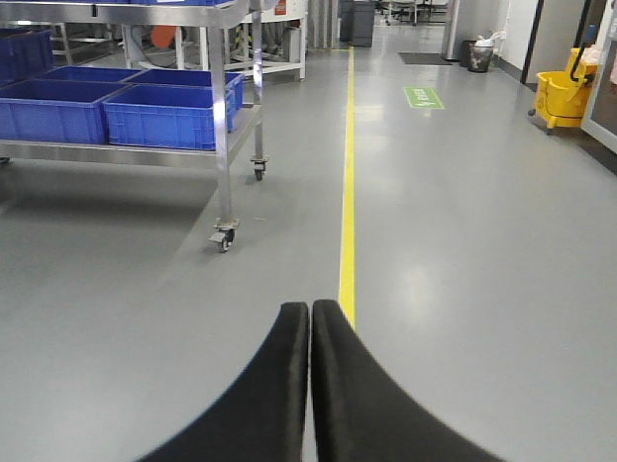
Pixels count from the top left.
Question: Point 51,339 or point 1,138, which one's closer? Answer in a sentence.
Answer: Of point 1,138 and point 51,339, the shallower in depth is point 51,339.

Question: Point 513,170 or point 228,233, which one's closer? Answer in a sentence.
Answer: Of point 228,233 and point 513,170, the shallower in depth is point 228,233.

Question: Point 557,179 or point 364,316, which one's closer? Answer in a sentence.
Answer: Of point 364,316 and point 557,179, the shallower in depth is point 364,316.

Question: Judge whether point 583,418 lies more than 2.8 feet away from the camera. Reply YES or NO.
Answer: YES

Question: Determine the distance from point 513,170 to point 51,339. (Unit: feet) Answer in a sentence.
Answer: The straight-line distance between point 513,170 and point 51,339 is 8.0 feet.

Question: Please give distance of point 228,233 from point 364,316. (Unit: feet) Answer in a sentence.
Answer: The vector from point 228,233 to point 364,316 has a length of 2.1 feet.

